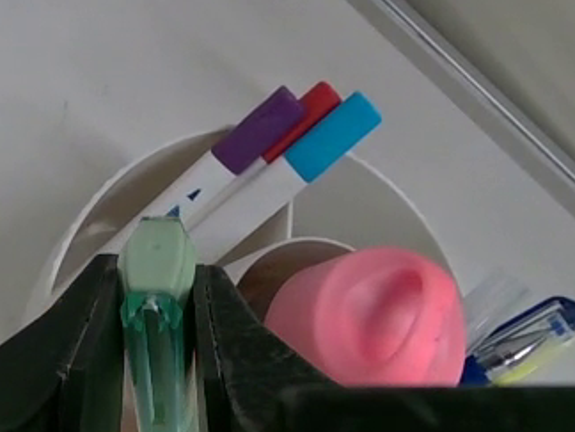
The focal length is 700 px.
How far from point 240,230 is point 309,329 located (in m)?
0.070

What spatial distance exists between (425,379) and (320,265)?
1.41 inches

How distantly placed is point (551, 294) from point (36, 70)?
293 millimetres

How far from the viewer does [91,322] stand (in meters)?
0.102

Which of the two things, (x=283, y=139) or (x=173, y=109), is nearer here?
(x=283, y=139)

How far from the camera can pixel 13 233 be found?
0.273 meters

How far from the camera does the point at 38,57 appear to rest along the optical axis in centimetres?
29.7

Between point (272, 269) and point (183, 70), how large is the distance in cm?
16.6

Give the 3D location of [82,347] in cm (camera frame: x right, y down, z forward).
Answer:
(-2.8, 1.8, 9.2)

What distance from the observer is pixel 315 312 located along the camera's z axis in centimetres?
16.2

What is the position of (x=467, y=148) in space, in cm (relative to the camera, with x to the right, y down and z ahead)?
(9.8, -3.7, 39.9)

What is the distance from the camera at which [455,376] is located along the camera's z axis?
16.7 cm

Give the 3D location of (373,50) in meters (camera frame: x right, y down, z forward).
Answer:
(0.046, -0.090, 0.388)

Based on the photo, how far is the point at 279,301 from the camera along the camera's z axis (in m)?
0.177

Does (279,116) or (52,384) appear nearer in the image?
(52,384)

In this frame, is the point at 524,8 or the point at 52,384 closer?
the point at 52,384

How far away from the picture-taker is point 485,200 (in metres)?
0.396

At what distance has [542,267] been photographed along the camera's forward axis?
1.320ft

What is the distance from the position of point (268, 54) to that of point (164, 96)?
6.4cm

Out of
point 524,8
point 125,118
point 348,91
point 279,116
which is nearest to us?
point 279,116

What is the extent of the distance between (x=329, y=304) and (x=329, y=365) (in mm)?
13

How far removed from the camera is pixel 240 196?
0.222 m

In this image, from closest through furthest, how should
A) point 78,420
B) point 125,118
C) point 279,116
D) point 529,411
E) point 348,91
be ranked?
point 529,411, point 78,420, point 279,116, point 125,118, point 348,91
